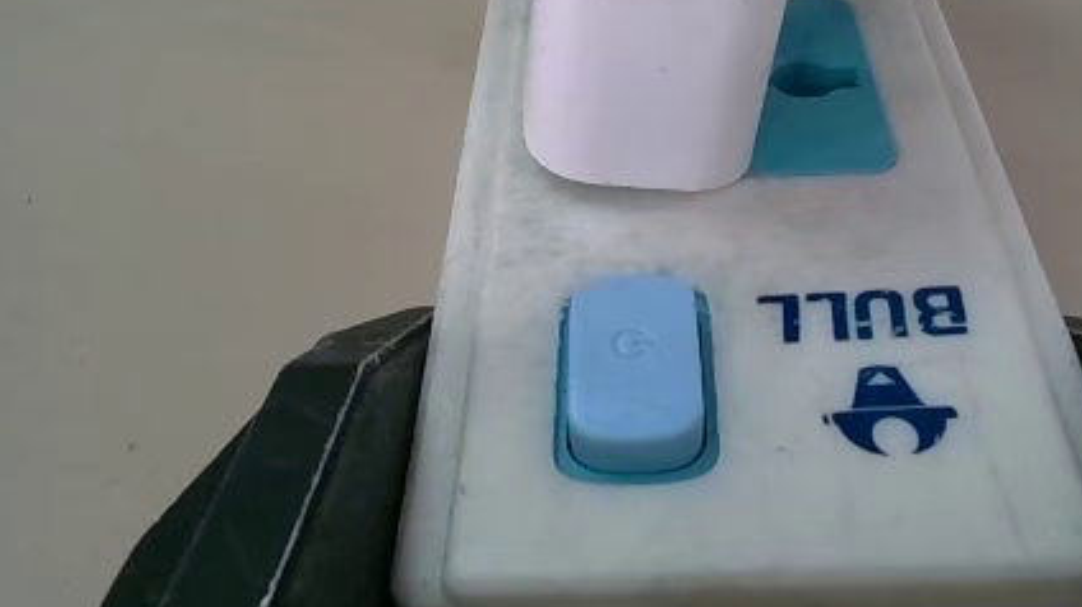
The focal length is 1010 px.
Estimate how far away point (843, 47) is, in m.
0.12
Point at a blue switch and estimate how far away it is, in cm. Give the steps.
Location: (634, 376)
Opposite edges: (560, 377), (708, 377)
Apparent size = 708 - 560 = 148 px
True size ~ 1.2 cm
Depth = focal length * true size / apparent size = 1010 * 1.2 / 148 = 8.2 cm
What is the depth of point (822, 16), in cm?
12.2
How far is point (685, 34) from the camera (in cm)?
8.7
